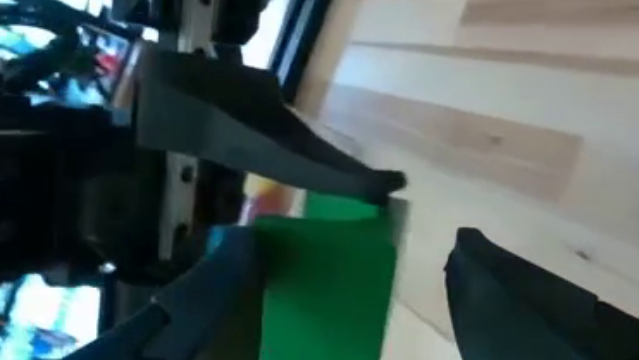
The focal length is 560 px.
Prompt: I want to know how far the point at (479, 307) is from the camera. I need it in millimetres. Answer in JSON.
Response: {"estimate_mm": 90}

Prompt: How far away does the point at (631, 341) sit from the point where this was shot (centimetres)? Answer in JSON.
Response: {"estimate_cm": 6.5}

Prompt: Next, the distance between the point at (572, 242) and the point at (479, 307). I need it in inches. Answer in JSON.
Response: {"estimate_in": 8.5}

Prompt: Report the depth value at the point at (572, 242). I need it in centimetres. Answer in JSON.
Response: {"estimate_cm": 28.0}

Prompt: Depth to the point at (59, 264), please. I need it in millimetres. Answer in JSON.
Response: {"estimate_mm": 183}

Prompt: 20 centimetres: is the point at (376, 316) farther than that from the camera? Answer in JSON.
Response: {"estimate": false}

